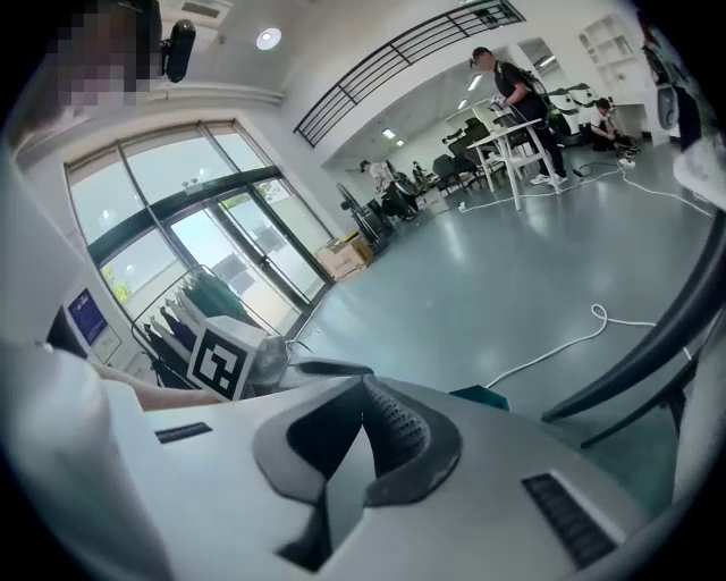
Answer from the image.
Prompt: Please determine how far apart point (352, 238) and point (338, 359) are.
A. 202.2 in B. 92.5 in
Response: B

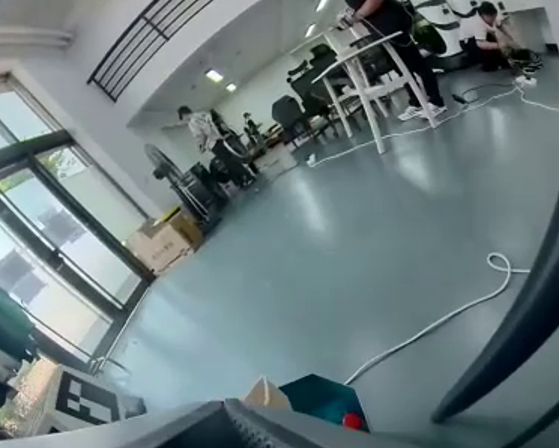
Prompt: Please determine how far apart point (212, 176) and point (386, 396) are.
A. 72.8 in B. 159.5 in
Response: B

